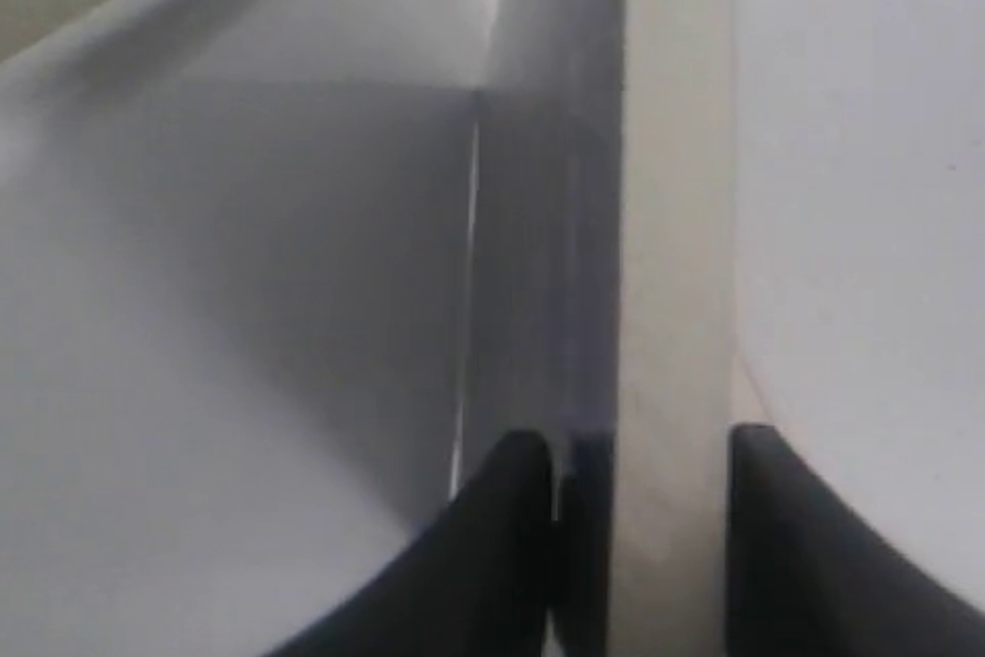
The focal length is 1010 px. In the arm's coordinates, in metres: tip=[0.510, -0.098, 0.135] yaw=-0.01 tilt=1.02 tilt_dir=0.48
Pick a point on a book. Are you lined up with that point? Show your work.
Book: at (674, 199)
Where the gripper would land if it went straight down: (21, 454)
Error right in the image ≈ -0.019 m, after correcting for the viewing angle (in raw pixels, the point is right of the landing spot)
Error up in the image ≈ 0.038 m
Image right, in the arm's axes = (cos(yaw), sin(yaw)) = (cos(-0.01), sin(-0.01)) = (1.000, -0.010)
Image up, in the arm's axes = (-sin(yaw), cos(yaw)) = (0.010, 1.000)
Move = error right * image right + error up * image up = -0.019 * (1.000, -0.010) + 0.038 * (0.010, 1.000) = (-0.019, 0.038) m
New position = tip + move = (0.510, -0.098) + (-0.019, 0.038) = (0.491, -0.060) m
Length of the move = sqrt((-0.019)^2 + 0.038^2) = 0.042 m
Lined up (within 0.02 m)? 0.042 >= 0.02, so no
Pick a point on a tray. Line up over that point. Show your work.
Tray: at (209, 282)
Where the gripper would land if it went straight down: (21, 454)
Error right in the image ≈ 0.041 m
Error up in the image ≈ 0.036 m
Image right, in the arm's axes = (cos(yaw), sin(yaw)) = (cos(-0.01), sin(-0.01)) = (1.000, -0.010)
Image up, in the arm's axes = (-sin(yaw), cos(yaw)) = (0.010, 1.000)
Move = error right * image right + error up * image up = 0.041 * (1.000, -0.010) + 0.036 * (0.010, 1.000) = (0.041, 0.036) m
New position = tip + move = (0.510, -0.098) + (0.041, 0.036) = (0.551, -0.062) m
Length of the move = sqrt(0.041^2 + 0.036^2) = 0.055 m
Already lined up (within 0.02 m)? 0.055 >= 0.02, so no
